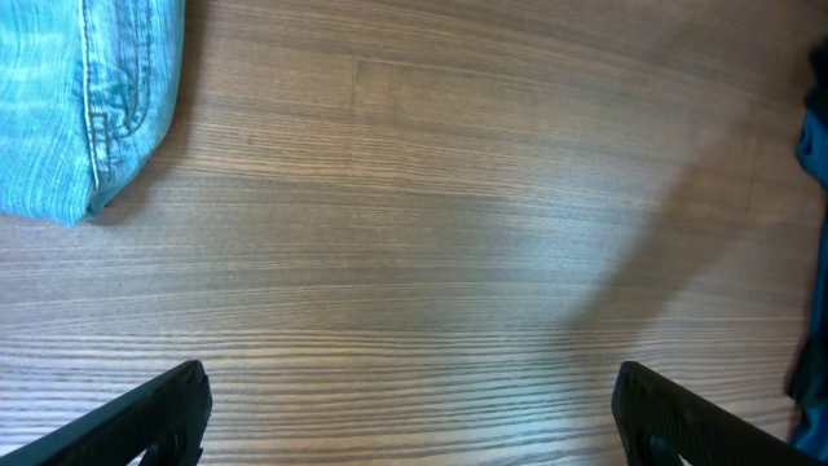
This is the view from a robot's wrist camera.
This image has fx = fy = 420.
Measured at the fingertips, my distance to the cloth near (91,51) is 10.9 inches.
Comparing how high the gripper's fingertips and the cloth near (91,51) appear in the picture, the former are lower.
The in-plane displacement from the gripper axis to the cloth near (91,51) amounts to 7.4 inches left and 2.4 inches up.
